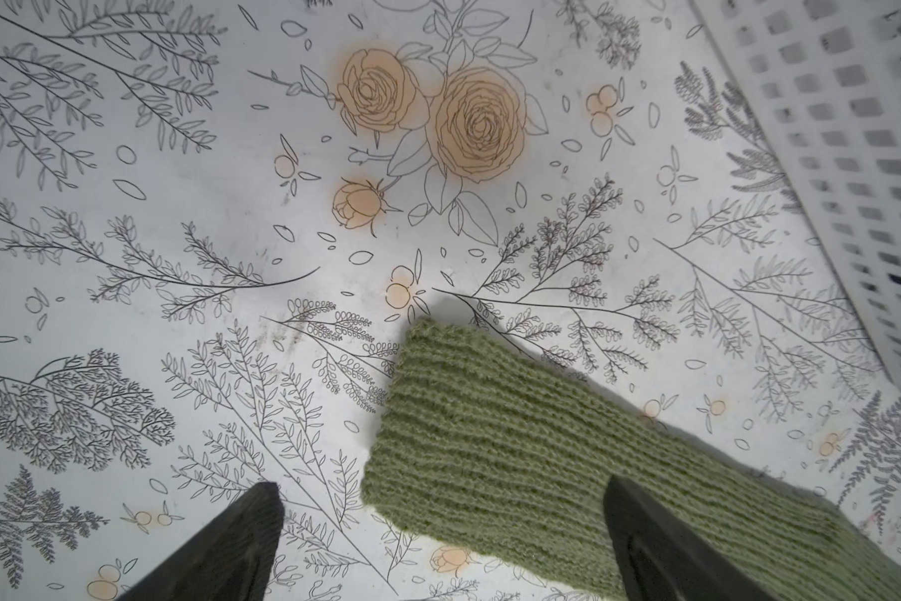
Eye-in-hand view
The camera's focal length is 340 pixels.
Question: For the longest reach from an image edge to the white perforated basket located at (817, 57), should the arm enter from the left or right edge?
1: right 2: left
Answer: 2

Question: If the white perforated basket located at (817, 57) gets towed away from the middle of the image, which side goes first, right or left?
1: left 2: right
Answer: 2

